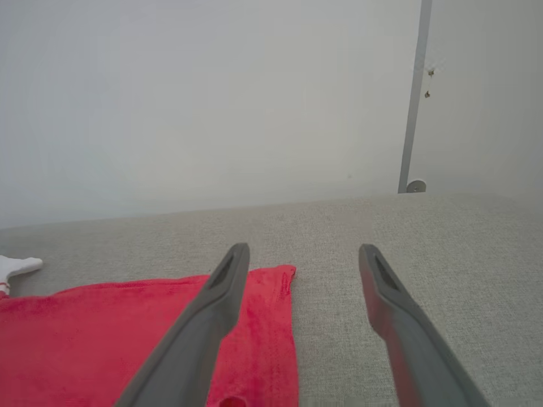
<question>From the camera, how far is the spot at pixel x=133, y=258? Give it in inches. Answer in JSON.</question>
<answer>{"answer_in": 12.7}</answer>
<question>What is the direct line distance between the spot at pixel x=356, y=347 and the spot at pixel x=119, y=381? Give it in inches. Answer in JSON.</question>
<answer>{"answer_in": 6.7}</answer>
<question>When you look at this picture and think about how far things are from the camera, which would you say is nearer, the spot at pixel x=119, y=381 or the spot at pixel x=6, y=218? Answer in JSON.</question>
<answer>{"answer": "spot at pixel x=119, y=381"}</answer>
<question>So how far away from us is the spot at pixel x=356, y=347 in this picture? Give it in inches. Answer in JSON.</question>
<answer>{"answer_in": 7.7}</answer>
<question>Work out which of the spot at pixel x=322, y=93 and the spot at pixel x=81, y=159 is closer to the camera. Answer in JSON.</question>
<answer>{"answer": "spot at pixel x=322, y=93"}</answer>
